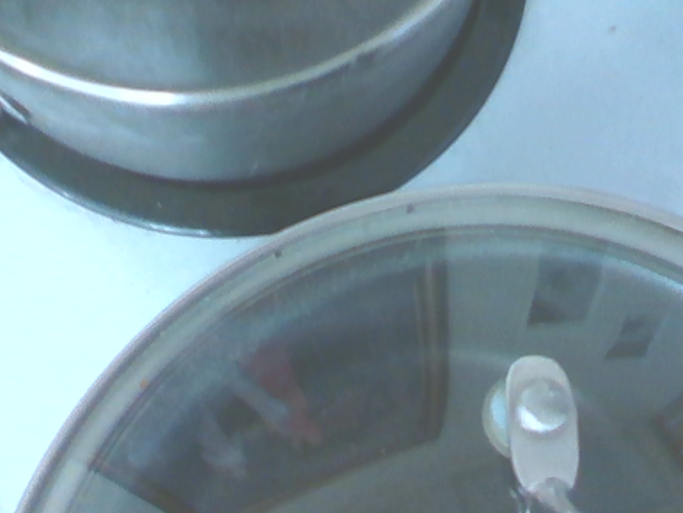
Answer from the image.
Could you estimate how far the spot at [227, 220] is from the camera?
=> 309 millimetres.
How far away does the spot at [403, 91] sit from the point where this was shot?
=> 286 millimetres.
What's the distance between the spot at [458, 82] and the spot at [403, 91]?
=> 38 millimetres.
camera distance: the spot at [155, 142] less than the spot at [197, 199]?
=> Yes.
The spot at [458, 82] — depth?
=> 318 millimetres.
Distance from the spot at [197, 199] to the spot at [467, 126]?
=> 82 millimetres.
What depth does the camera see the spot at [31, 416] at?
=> 301 millimetres.
